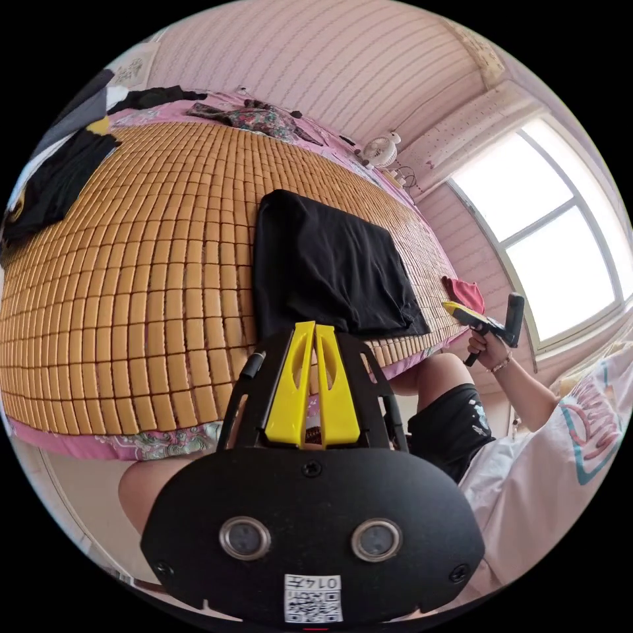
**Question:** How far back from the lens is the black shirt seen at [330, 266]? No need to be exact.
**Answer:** 37cm

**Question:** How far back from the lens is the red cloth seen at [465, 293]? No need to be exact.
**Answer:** 82cm

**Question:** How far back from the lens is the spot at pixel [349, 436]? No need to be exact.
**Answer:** 6cm

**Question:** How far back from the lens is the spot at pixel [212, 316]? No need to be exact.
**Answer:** 22cm

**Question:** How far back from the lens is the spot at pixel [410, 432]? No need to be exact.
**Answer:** 42cm

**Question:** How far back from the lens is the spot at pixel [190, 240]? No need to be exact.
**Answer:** 23cm

